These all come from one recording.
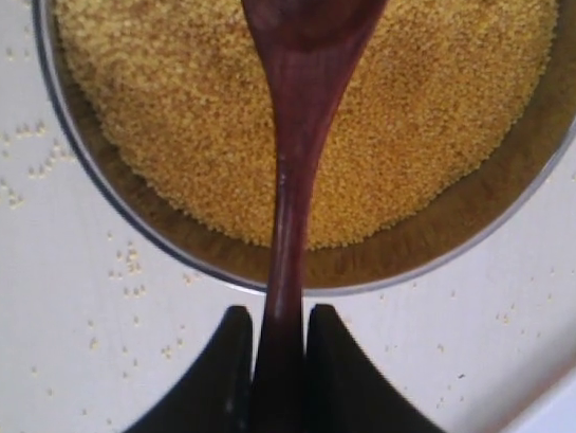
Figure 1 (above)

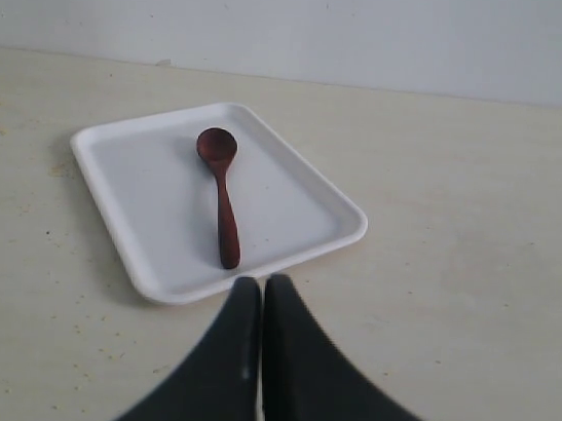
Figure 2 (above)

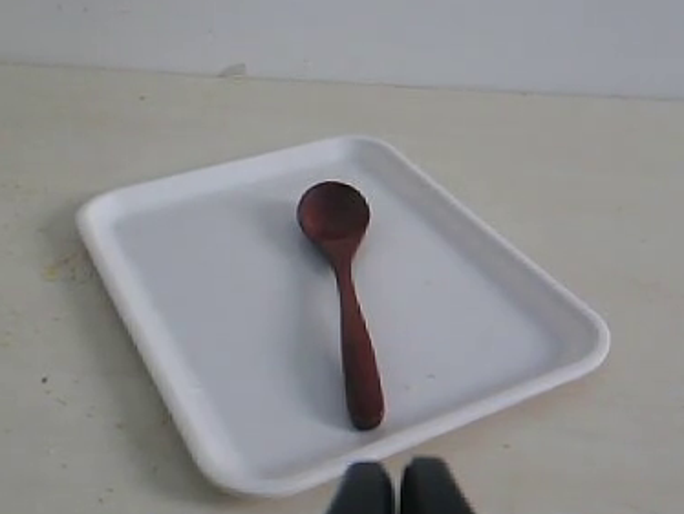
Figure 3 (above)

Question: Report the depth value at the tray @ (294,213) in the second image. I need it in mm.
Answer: 444 millimeters

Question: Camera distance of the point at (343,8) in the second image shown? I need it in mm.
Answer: 602 millimeters

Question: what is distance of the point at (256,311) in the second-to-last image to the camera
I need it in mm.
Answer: 98 millimeters

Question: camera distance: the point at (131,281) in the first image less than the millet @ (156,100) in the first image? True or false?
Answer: False

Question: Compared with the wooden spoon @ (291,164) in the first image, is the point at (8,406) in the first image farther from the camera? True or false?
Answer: True

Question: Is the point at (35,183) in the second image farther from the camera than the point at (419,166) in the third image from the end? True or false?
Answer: True

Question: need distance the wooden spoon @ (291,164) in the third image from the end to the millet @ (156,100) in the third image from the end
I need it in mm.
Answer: 43 millimeters

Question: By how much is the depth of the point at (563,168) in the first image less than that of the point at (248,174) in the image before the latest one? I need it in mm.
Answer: 247 millimeters

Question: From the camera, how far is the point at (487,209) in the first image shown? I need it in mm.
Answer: 154 millimeters

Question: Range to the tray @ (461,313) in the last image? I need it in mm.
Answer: 444 millimeters

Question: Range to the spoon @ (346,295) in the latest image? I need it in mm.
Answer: 443 millimeters

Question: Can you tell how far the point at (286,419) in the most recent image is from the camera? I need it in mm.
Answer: 385 millimeters

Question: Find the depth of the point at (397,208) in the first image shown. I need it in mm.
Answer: 164 millimeters

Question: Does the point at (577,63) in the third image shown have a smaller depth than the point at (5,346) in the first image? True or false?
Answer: False

